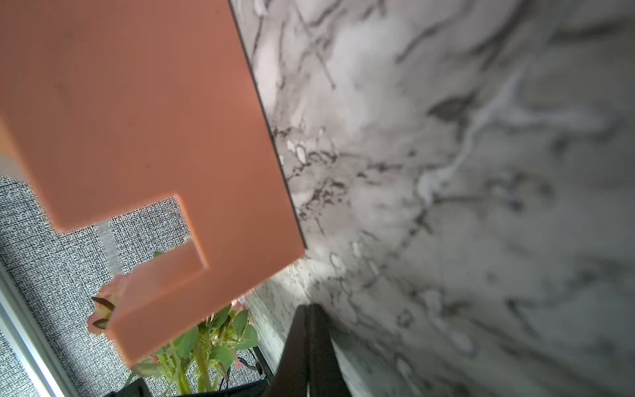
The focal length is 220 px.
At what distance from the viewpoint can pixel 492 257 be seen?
3.4 centimetres

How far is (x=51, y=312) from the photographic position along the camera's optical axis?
0.511 metres

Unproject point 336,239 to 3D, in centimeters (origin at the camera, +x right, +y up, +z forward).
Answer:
(0.8, -1.3, 6.7)

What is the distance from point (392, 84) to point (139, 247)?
741mm

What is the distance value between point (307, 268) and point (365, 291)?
0.108ft

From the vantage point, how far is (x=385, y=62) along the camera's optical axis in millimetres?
38

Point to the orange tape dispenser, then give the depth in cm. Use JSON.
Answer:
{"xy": [137, 120], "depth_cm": 5.8}

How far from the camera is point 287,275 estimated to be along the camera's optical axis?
0.120 metres

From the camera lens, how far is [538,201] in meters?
0.028

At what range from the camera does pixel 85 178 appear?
5.3cm

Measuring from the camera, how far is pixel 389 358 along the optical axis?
0.213 ft

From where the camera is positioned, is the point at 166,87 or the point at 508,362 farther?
the point at 166,87

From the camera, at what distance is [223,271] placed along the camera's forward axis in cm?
7.0

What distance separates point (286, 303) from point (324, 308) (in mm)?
60

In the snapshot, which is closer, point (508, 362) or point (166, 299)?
point (508, 362)

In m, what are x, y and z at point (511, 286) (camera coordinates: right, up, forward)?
(0.030, -0.013, 0.033)

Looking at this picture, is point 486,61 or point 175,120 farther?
point 175,120

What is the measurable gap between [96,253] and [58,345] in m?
0.207
